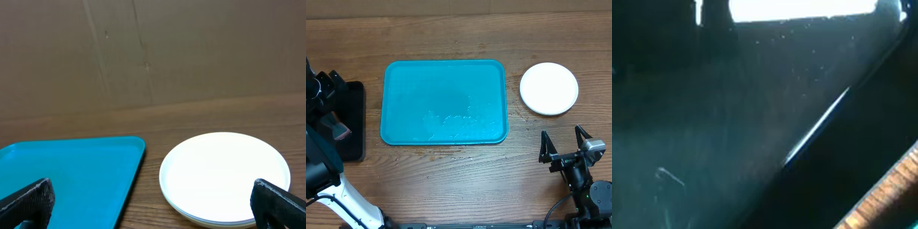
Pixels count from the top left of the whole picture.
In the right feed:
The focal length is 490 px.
Could you tell me how far apart point <905, 213> and the black tray at pixel <729, 98> really are?
A: 0.050 meters
B: 0.023 meters
C: 0.011 meters
D: 0.106 meters

D

Which is further off, point <702, 192> or point <905, 213>?
A: point <905, 213>
B: point <702, 192>

A

camera to the black tray at pixel <729, 98> distance pls
A: 0.188 meters
B: 0.526 meters
C: 0.315 meters

A

